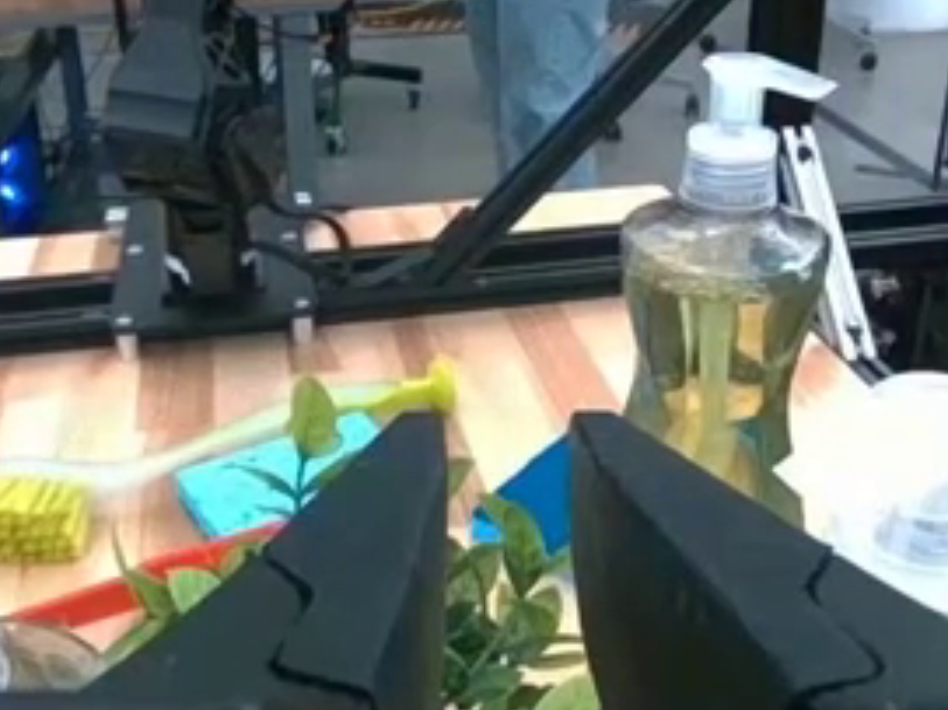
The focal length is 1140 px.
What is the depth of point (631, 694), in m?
0.085
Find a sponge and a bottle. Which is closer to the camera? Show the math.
Sponge: pixel (8, 519), depth ≈ 52.2 cm
Bottle: pixel (725, 257), depth ≈ 34.1 cm
Compare the depths: 34.1 < 52.2
Closer: bottle
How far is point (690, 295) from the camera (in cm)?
34.6
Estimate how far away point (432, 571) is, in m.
0.080
